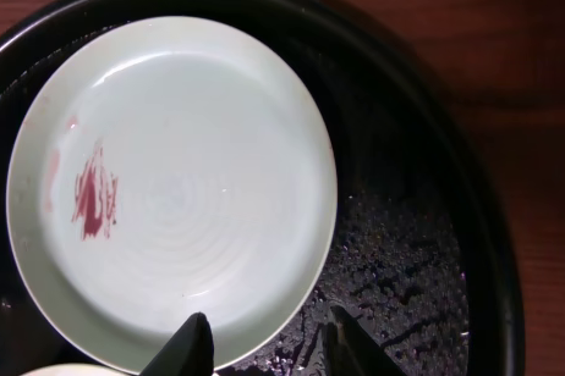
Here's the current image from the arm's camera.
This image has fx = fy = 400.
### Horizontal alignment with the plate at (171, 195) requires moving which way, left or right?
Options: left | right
left

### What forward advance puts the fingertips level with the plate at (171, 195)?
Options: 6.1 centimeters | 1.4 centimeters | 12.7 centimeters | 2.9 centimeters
12.7 centimeters

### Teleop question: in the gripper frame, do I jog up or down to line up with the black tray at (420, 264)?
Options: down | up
down

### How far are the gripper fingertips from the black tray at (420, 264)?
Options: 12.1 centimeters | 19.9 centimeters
12.1 centimeters

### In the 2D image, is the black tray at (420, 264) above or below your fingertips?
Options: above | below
above

